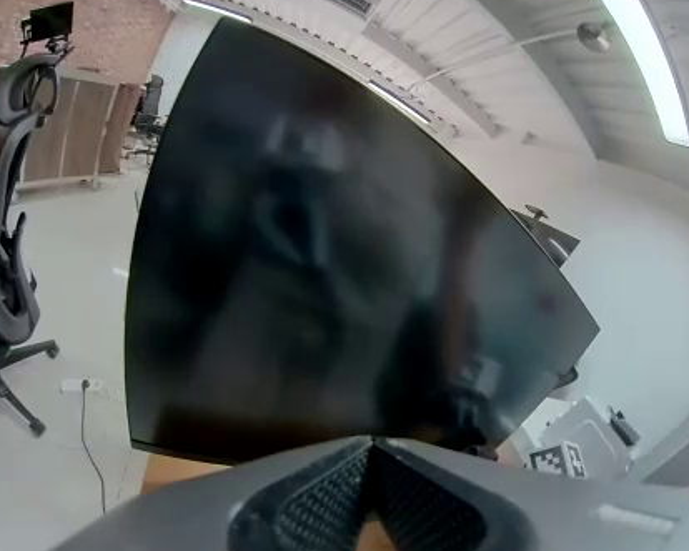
### Which is nearer in depth, the spot at pixel (277, 228) or the spot at pixel (571, 213)?
the spot at pixel (277, 228)

### Which is nearer in depth, the monitor at (312, 262) or the spot at pixel (282, 105)?
the spot at pixel (282, 105)

### Which is nearer in depth, the spot at pixel (376, 157) or the spot at pixel (506, 142)?
the spot at pixel (376, 157)

### Which is nearer in depth, the spot at pixel (295, 275) or the spot at pixel (443, 372)?
the spot at pixel (295, 275)

### need distance the spot at pixel (506, 142) to the monitor at (312, 262)
My estimate is 4163 millimetres.

